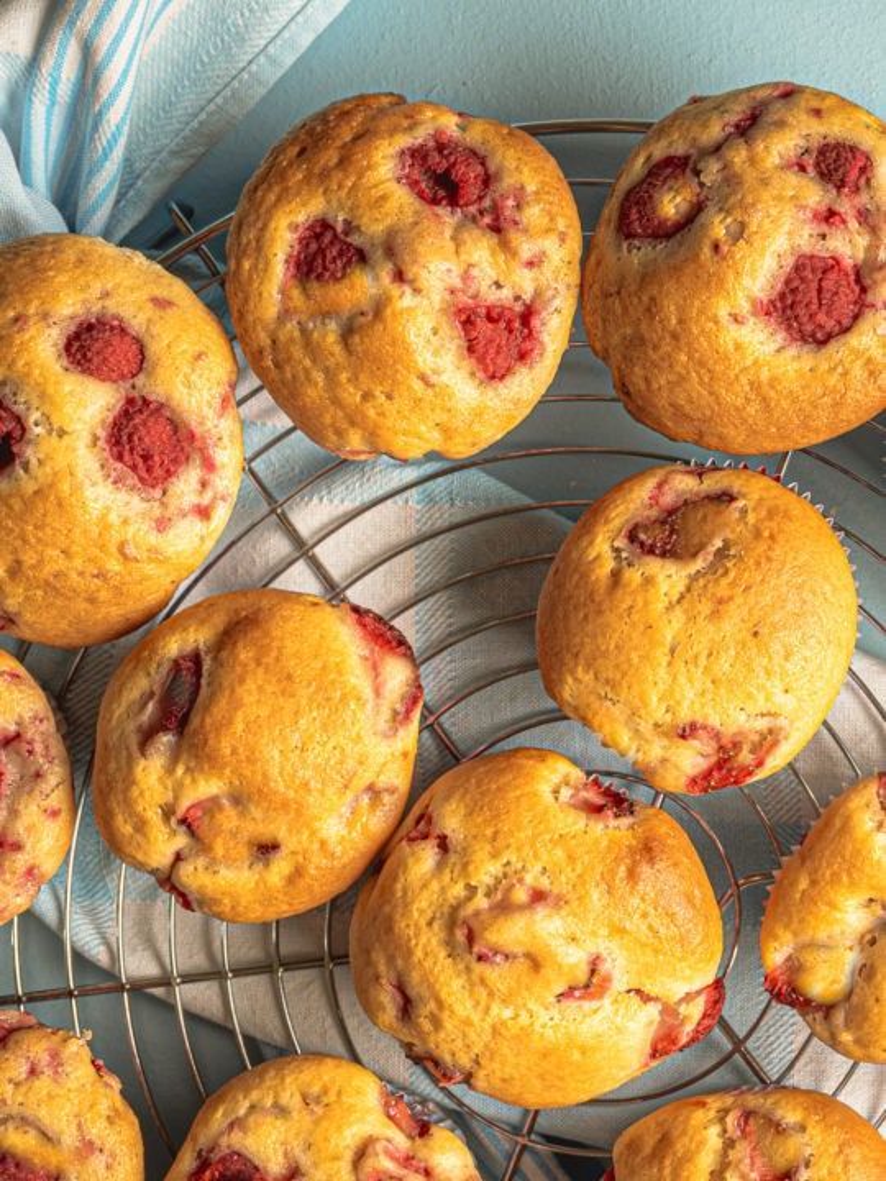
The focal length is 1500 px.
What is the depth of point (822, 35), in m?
0.336
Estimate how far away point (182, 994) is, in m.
0.347
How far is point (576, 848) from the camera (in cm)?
29.8
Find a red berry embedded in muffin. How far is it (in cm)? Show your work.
Pixel: (817, 299)
Edge pixels: (778, 325), (857, 271)
Size in pixels = √((857 − 778)² + (325 − 271)²) = 96 px
True size ≈ 1.9 cm
Depth = focal length × true size ÷ size in pixels = 1500 × 1.9 ÷ 96 = 29.7 cm
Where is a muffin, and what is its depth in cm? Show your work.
Pixel: (538, 934)
Edge pixels: (365, 888), (722, 983)
Size in pixels = √((722 − 365)² + (983 − 888)²) = 369 px
True size ≈ 7.4 cm
Depth = focal length × true size ÷ size in pixels = 1500 × 7.4 ÷ 369 = 30.1 cm
